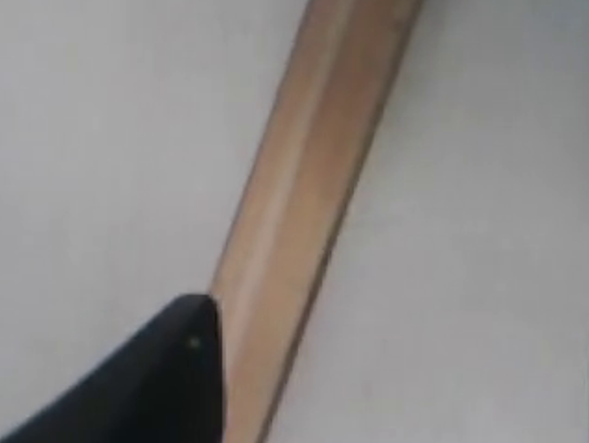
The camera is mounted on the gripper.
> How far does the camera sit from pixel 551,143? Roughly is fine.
16cm
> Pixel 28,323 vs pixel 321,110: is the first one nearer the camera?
nope
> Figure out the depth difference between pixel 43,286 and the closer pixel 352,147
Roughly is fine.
4cm
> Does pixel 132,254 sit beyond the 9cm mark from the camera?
yep
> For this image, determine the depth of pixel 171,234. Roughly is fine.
19cm
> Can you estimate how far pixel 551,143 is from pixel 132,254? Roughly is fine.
9cm
